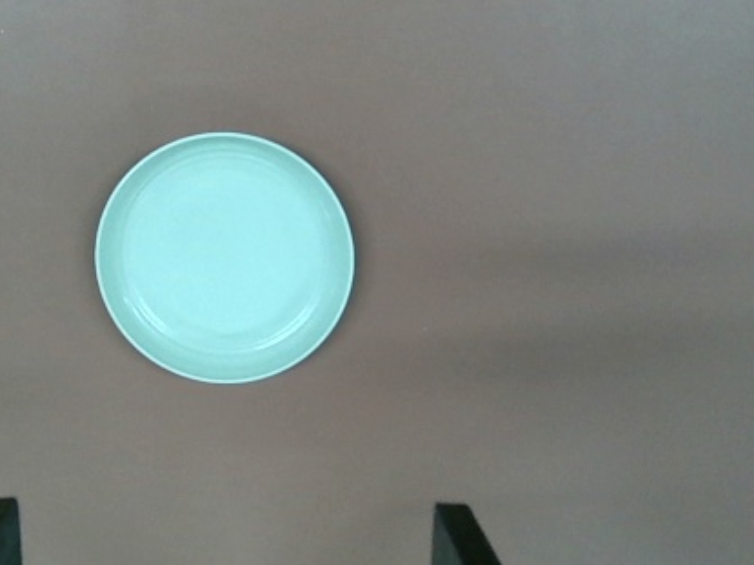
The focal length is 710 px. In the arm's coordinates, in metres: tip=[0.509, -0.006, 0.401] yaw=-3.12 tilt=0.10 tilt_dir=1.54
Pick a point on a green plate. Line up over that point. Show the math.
Green plate: pixel (226, 255)
Where the gripper would land: (262, 228)
Error right in the picture ≈ -0.029 m
Error up in the picture ≈ -0.022 m
Picture right, in the arm's axes = (cos(yaw), sin(yaw)) = (cos(-3.12), sin(-3.12)) = (-1.000, -0.022)
Picture up, in the arm's axes = (-sin(yaw), cos(yaw)) = (0.022, -1.000)
Move = error right × picture right + error up × picture up = -0.029 × (-1.000, -0.022) + (-0.022) × (0.022, -1.000) = (0.029, 0.023) m
Target = tip + move = (0.509, -0.006) + (0.029, 0.023) = (0.538, 0.017) m
Length of the move = √(0.029² + 0.023²) = 0.037 m
Lined up already (within 0.02 m)? 0.037 ≥ 0.02, so no
